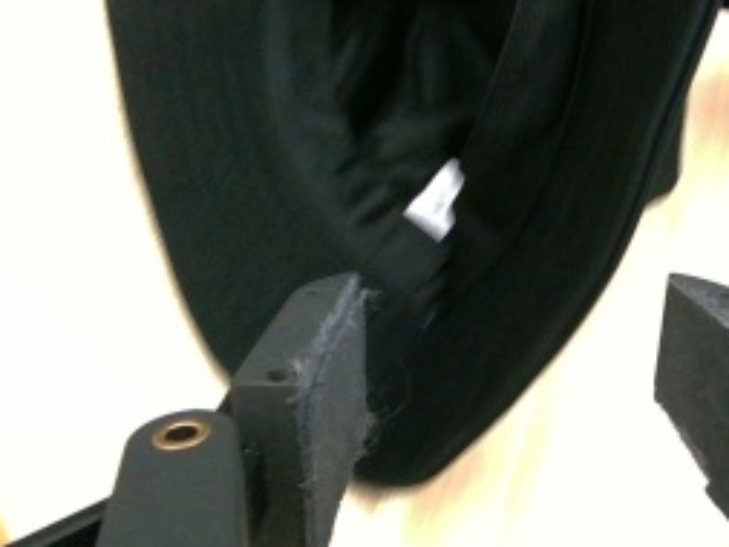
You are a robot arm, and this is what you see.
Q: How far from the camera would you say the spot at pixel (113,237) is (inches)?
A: 11.7 in
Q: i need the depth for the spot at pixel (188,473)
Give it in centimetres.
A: 6.3 cm
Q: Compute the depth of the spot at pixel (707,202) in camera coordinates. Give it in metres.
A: 0.276 m
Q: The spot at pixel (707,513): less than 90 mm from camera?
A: No
